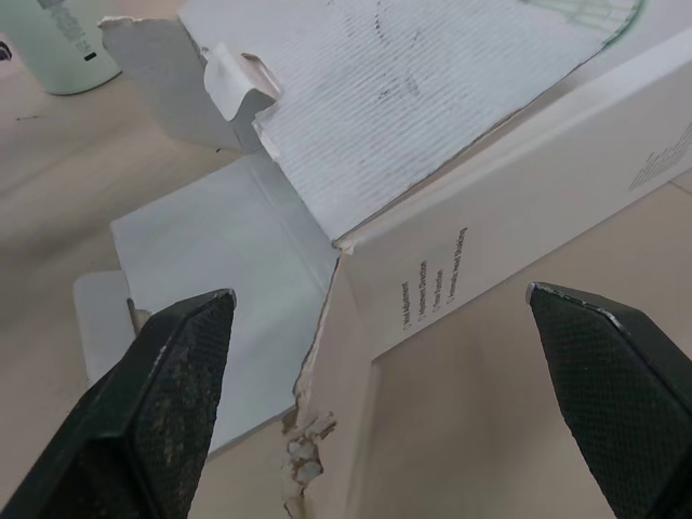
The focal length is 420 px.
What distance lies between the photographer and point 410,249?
11.4 centimetres

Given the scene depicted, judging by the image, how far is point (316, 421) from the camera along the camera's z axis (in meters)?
0.091

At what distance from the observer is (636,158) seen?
0.142 m

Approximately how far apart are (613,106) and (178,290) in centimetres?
17.6

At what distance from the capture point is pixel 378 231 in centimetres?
10.2

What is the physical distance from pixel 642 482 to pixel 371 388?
3.94 inches

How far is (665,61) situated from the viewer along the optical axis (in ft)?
0.354

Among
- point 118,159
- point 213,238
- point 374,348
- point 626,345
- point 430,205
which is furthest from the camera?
point 118,159

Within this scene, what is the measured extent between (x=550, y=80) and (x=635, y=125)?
0.039 m

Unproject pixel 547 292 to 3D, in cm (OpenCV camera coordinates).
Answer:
(4.5, 0.7, 9.4)

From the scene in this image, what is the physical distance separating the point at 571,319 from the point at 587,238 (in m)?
0.109

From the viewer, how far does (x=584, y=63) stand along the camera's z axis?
4.15 inches

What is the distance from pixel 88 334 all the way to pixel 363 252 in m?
0.158

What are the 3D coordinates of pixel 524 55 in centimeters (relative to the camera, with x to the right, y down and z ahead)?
(4.6, -5.3, 10.8)

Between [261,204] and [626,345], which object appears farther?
[261,204]

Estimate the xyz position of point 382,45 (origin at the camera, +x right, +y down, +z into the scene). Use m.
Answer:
(0.010, -0.063, 0.123)

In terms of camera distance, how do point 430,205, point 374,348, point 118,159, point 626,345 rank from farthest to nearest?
point 118,159 → point 374,348 → point 430,205 → point 626,345

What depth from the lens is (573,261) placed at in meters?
0.170

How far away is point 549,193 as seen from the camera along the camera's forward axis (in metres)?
0.129

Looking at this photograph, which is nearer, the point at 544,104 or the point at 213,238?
the point at 544,104

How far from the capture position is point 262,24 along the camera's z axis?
0.145 m

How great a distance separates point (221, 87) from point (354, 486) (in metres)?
0.137

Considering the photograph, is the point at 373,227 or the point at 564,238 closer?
the point at 373,227
